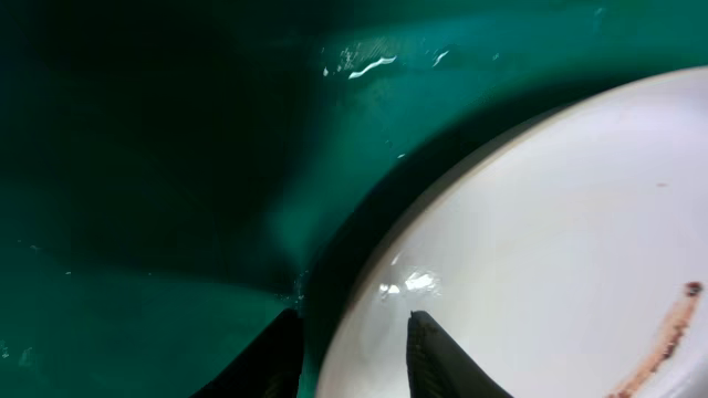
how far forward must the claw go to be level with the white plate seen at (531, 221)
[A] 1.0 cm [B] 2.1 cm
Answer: [B]
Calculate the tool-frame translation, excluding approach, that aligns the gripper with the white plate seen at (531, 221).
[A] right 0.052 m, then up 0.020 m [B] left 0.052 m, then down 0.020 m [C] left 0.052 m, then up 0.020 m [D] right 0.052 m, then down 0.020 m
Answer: [A]
